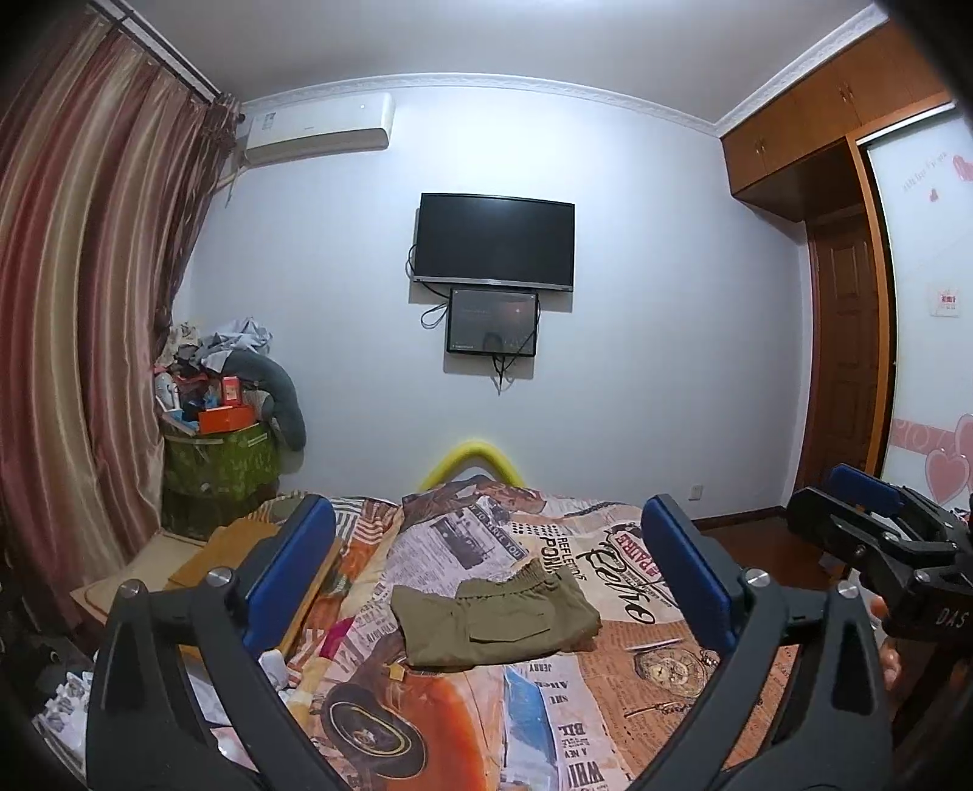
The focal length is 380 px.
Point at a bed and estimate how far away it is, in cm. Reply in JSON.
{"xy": [639, 688], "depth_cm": 33.8}
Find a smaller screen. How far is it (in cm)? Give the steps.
Location: (493, 323)
Endpoints: (448, 320), (536, 325)
Apparent span = √((536 - 448)² + (325 - 320)²) = 88 px
Real span ≈ 38.6 cm
Depth = focal length × real span / apparent span = 380 × 38.6 / 88 = 166.7 cm
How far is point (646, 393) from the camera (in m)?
1.787
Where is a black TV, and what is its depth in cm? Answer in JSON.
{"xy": [494, 241], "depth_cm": 159.3}
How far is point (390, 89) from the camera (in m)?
1.523
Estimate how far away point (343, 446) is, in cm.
171.0
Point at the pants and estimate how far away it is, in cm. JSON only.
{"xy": [496, 621], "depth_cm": 48.5}
